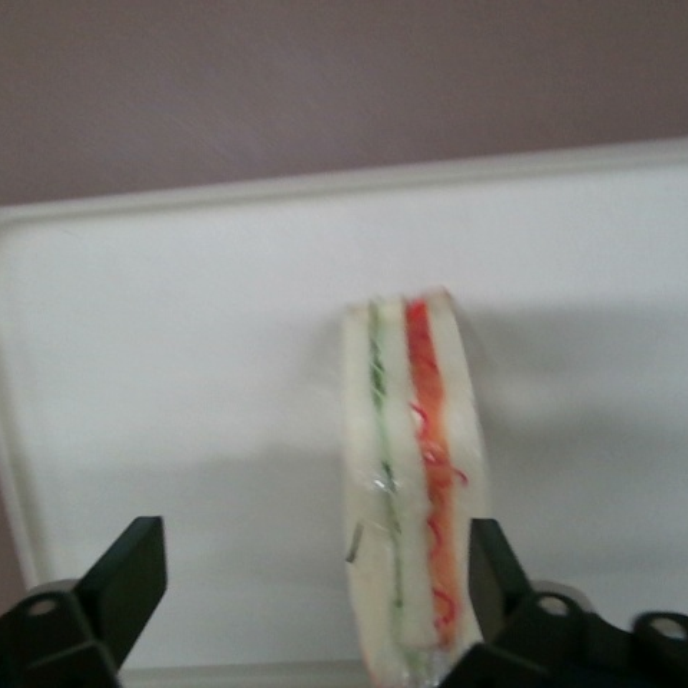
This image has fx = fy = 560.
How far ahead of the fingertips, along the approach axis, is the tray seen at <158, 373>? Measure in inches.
4 inches
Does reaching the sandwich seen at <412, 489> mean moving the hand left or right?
right
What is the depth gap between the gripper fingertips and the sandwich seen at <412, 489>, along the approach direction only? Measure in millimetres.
36 millimetres
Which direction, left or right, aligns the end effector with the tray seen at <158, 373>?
left
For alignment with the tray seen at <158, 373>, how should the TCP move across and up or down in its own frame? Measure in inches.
left 3 inches, up 1 inch
